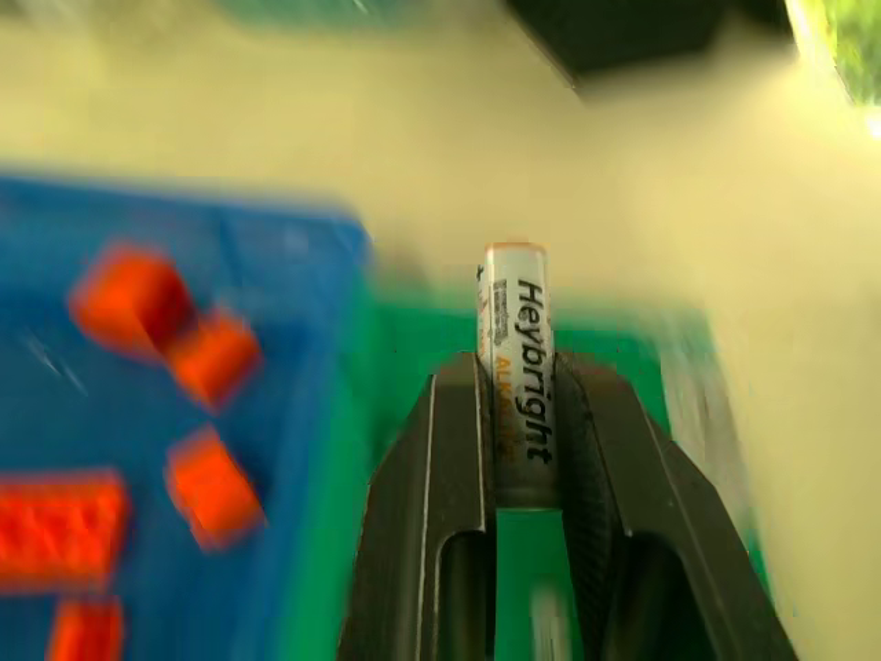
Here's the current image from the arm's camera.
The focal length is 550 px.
Could you estimate how far the battery is from the camera? Round it. Spell it out.
three inches
Across, is the battery bigger than 0.8 inches?
no
